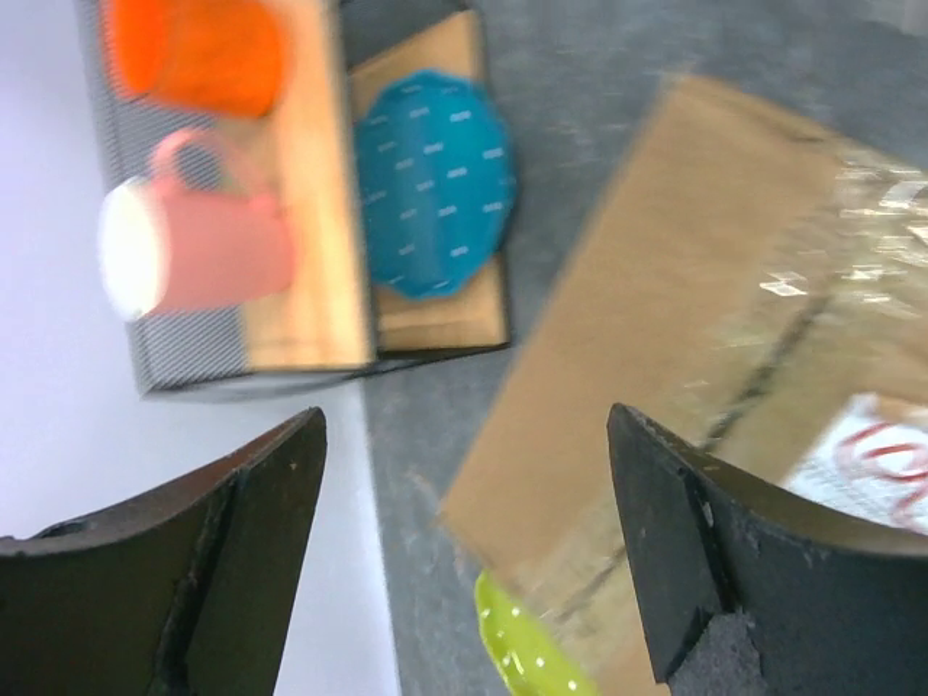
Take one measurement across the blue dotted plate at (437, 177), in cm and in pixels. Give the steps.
Physical size: about 19.3 cm
Edges: (424, 71), (450, 294)
Apparent size = sqrt((450 - 424)^2 + (294 - 71)^2) = 225 px
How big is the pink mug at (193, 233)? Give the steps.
Physical size: about 10.9 cm
Edges: (180, 131), (204, 309)
Apparent size = sqrt((204 - 180)^2 + (309 - 131)^2) = 180 px
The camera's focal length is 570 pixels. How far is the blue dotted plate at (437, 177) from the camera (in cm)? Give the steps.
Distance from the camera = focal length * physical size / apparent size = 570 * 19.3 / 225 = 48.9 cm
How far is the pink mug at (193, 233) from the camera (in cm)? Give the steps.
Distance from the camera = focal length * physical size / apparent size = 570 * 10.9 / 180 = 34.5 cm
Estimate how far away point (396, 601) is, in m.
0.662
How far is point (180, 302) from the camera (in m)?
0.349
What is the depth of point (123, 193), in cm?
34.8
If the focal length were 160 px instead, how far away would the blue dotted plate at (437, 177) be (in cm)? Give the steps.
Distance from the camera = focal length * physical size / apparent size = 160 * 19.3 / 225 = 13.7 cm
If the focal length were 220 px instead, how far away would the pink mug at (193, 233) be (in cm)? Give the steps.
Distance from the camera = focal length * physical size / apparent size = 220 * 10.9 / 180 = 13.3 cm
